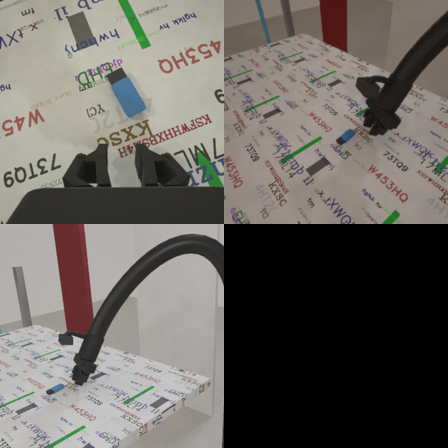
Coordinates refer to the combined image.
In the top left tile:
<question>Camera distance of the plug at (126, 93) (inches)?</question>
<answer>5</answer>
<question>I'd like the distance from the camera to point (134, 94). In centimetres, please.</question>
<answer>13</answer>
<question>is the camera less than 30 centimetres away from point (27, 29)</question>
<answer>yep</answer>
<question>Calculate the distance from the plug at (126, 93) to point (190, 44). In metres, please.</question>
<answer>0.10</answer>
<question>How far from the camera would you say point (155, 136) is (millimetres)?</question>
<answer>134</answer>
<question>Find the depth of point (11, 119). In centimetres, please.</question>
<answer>15</answer>
